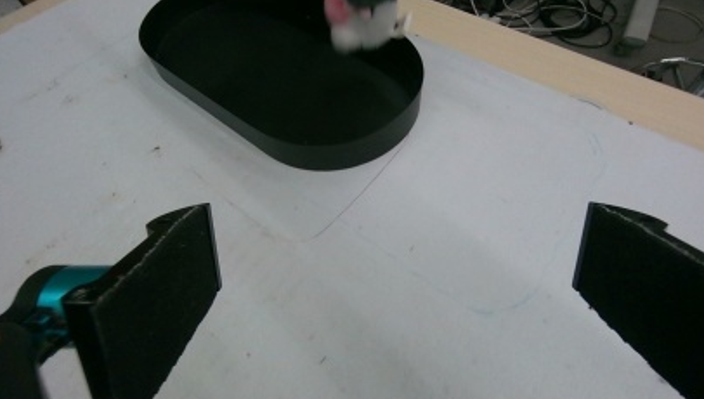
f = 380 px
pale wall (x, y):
not in view
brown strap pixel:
no brown strap in this image
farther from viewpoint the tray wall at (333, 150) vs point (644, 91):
point (644, 91)
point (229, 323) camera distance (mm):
231
